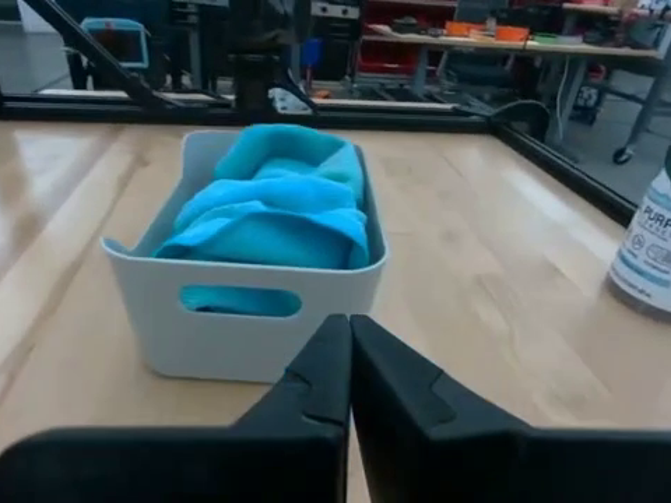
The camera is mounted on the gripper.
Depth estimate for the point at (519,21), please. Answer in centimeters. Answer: Depth: 306.3 cm.
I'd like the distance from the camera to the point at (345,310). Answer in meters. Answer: Estimated at 0.215 m.
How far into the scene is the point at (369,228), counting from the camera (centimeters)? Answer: 26.4 cm or so.
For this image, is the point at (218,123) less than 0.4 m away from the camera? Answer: no
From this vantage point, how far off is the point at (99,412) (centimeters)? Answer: Roughly 22.0 cm.
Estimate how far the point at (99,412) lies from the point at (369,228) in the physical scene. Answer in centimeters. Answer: Looks like 17.2 cm.
